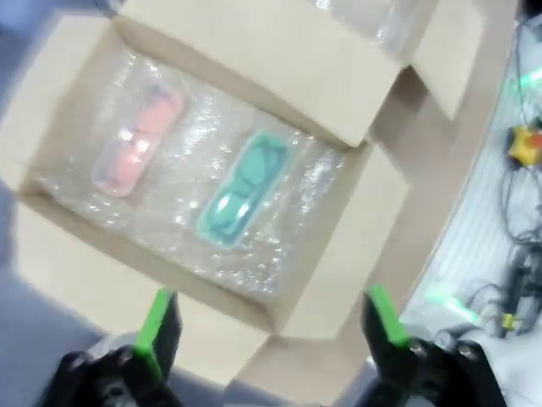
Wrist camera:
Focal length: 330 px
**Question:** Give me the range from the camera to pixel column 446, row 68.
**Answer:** 406 millimetres or so.

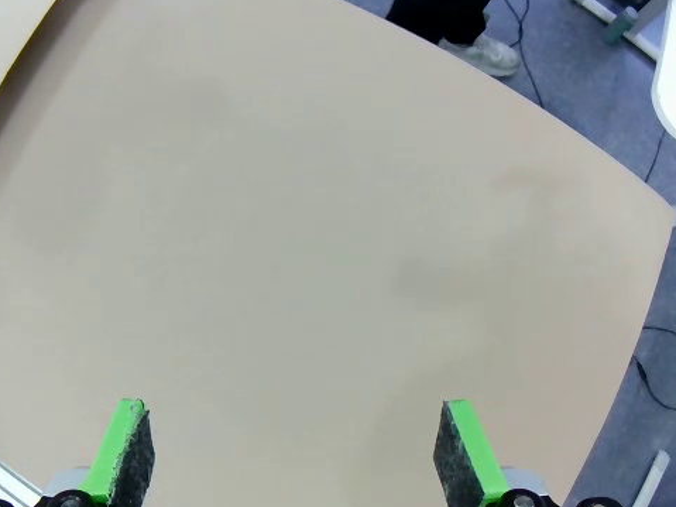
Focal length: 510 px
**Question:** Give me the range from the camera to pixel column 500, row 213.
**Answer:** 494 millimetres or so.

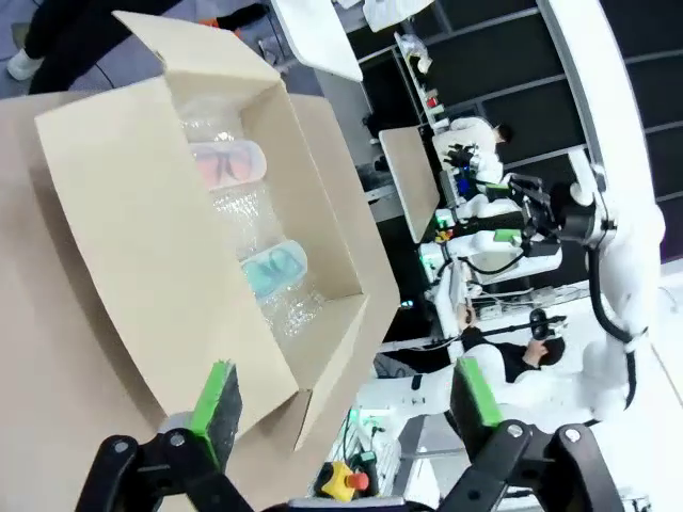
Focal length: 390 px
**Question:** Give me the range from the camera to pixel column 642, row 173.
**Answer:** 3518 millimetres or so.

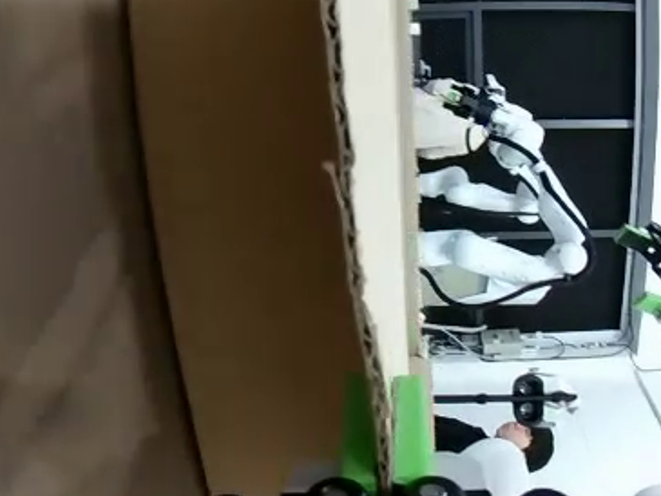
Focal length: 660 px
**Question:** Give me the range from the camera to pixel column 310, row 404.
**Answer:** 233 millimetres or so.

